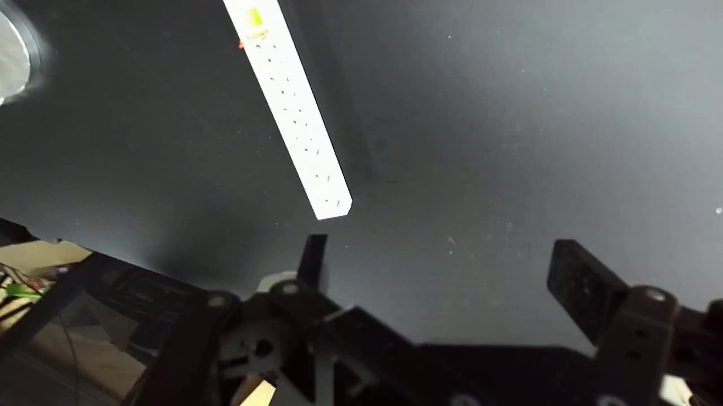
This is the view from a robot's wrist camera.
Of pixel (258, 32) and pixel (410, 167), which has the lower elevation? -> pixel (410, 167)
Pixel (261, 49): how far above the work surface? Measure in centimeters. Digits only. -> 2.8
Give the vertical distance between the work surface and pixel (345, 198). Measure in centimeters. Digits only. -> 1.9
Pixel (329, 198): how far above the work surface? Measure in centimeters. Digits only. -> 2.3
